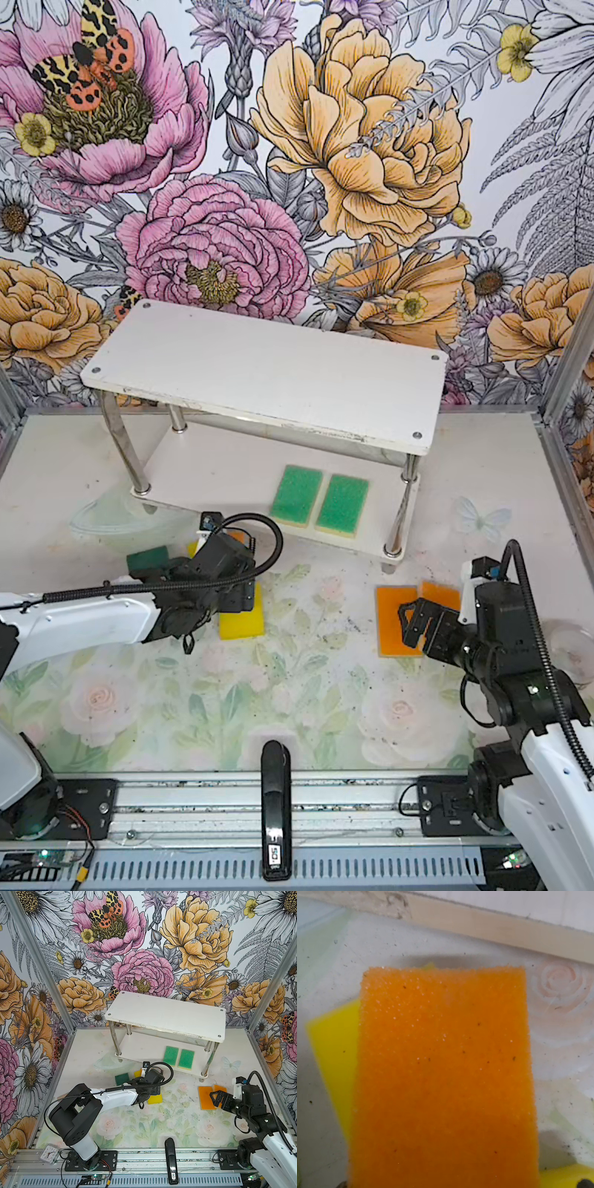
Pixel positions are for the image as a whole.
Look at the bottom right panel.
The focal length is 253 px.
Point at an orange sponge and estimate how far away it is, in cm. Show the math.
Location: (443, 1109)
Edge pixels: (352, 1126), (537, 1126)
Size in the image = 537 − 352 = 185 px
Real size ≈ 6.6 cm
Distance from the camera = focal length × real size / size in the image = 253 × 6.6 / 185 = 9.0 cm
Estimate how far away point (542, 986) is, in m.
0.160
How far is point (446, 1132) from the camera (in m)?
0.090
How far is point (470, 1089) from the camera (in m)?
0.094
